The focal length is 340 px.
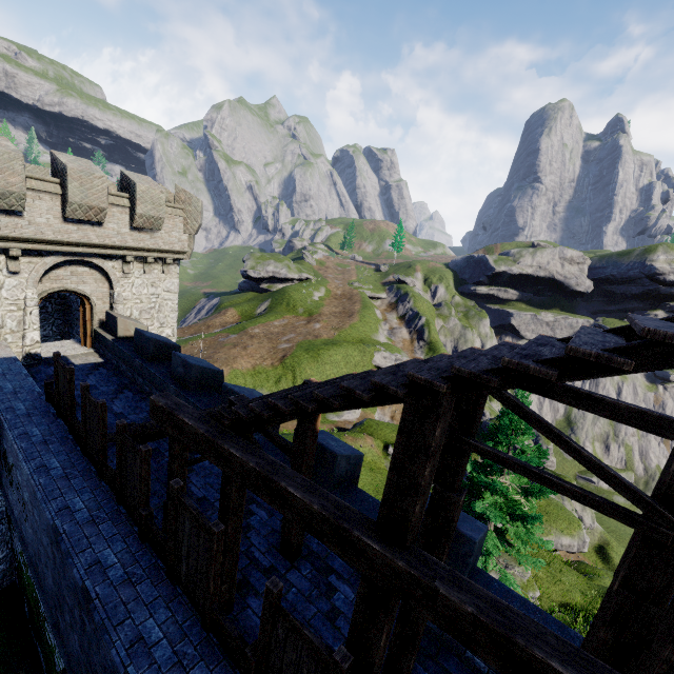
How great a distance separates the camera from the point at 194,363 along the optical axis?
426 inches

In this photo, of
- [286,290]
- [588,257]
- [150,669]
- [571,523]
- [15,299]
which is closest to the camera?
[150,669]

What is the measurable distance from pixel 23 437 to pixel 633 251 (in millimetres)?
89789

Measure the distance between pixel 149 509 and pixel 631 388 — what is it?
85.4 m

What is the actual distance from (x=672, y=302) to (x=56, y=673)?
9004 centimetres

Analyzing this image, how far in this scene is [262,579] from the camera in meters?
6.44

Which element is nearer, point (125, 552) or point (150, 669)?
point (150, 669)

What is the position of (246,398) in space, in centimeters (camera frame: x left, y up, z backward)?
(131, -90, -491)

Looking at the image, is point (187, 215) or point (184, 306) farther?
point (184, 306)

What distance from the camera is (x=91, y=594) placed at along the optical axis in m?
4.79

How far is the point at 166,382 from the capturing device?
37.2 feet

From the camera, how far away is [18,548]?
488 inches

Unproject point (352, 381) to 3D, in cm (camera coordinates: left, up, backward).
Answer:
(-16, -46, -343)

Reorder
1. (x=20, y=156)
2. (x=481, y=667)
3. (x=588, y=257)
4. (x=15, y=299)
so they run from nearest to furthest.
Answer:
(x=481, y=667), (x=20, y=156), (x=15, y=299), (x=588, y=257)

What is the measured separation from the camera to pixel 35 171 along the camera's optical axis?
19375mm

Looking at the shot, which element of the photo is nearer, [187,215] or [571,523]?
[187,215]

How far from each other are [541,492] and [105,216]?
72.8 feet

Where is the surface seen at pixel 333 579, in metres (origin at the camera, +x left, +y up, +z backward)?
(0.07, -4.81, -6.68)

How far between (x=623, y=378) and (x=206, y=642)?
278 feet

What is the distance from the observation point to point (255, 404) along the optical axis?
4.31 metres

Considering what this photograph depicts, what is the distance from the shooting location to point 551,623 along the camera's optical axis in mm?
5438

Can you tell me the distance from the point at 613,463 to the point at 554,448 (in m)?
10.6

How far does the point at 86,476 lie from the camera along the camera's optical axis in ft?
22.5
